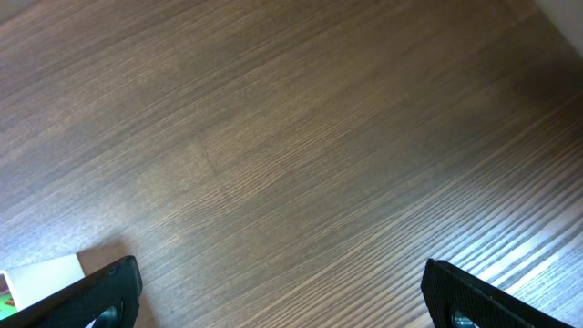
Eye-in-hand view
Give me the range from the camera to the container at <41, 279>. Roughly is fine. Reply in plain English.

The container at <41, 279> has a depth from the camera of 0.29m.

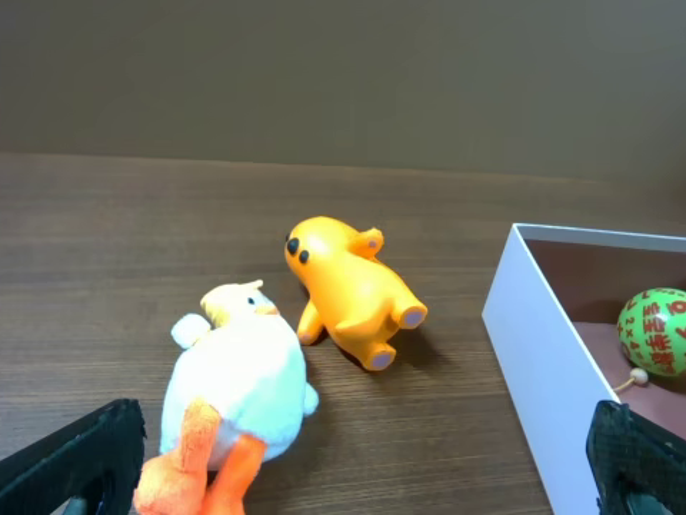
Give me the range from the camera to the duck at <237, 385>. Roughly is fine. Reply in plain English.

The duck at <237, 385> has a depth from the camera of 0.23m.

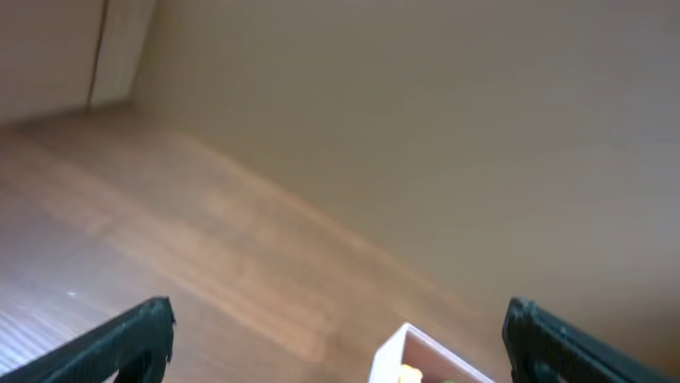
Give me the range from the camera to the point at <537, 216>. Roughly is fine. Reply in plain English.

The point at <537, 216> has a depth from the camera of 0.74m.

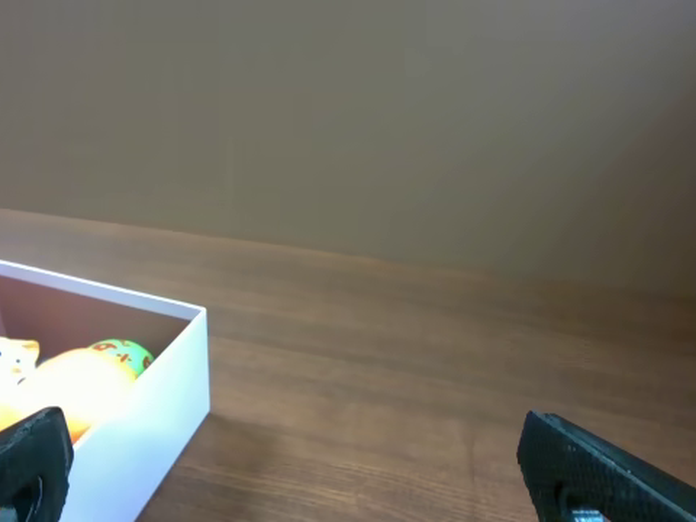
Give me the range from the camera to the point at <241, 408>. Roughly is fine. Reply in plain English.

The point at <241, 408> has a depth from the camera of 0.36m.

